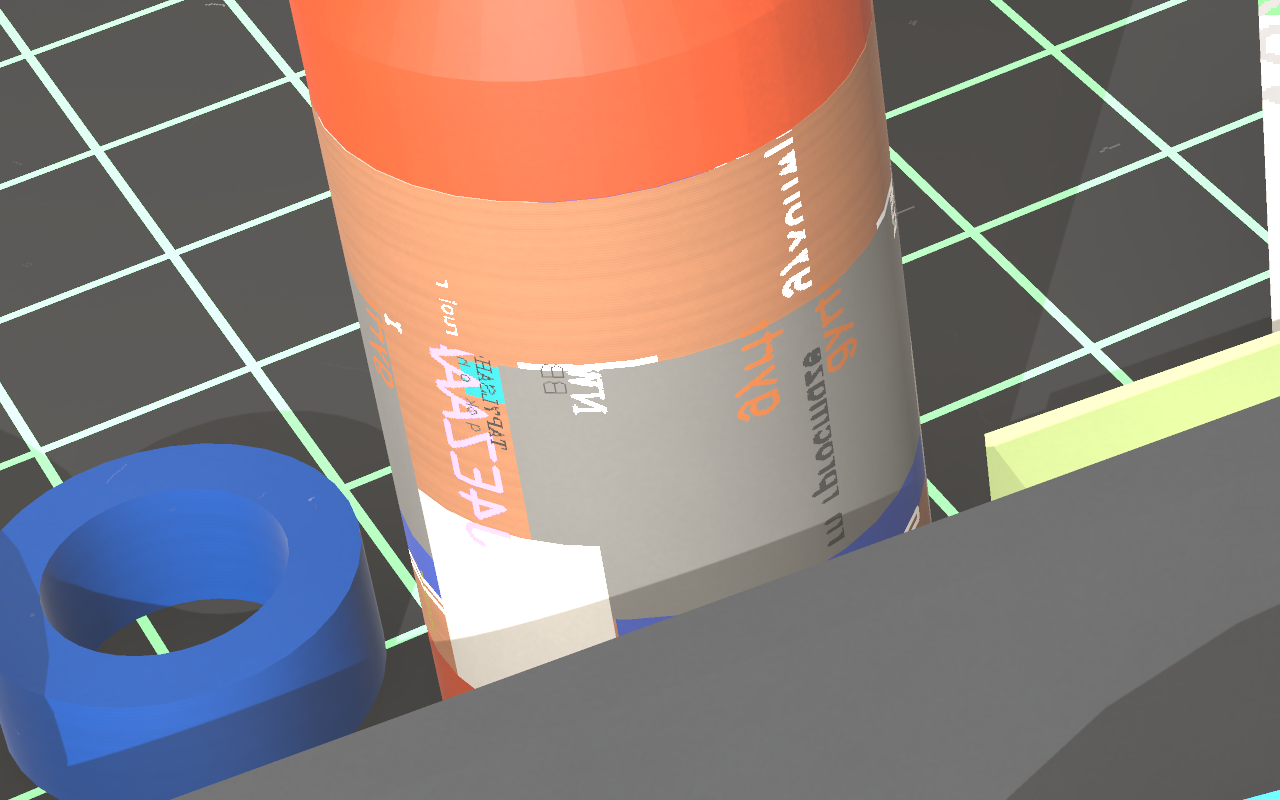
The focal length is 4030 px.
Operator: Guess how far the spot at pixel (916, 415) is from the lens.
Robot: 484 mm.
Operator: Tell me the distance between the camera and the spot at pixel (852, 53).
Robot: 442 mm.
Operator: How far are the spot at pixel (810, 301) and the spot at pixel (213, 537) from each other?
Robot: 111 mm.
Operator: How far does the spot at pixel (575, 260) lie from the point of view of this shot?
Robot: 435 mm.
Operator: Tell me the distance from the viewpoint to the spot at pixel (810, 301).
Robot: 450 mm.
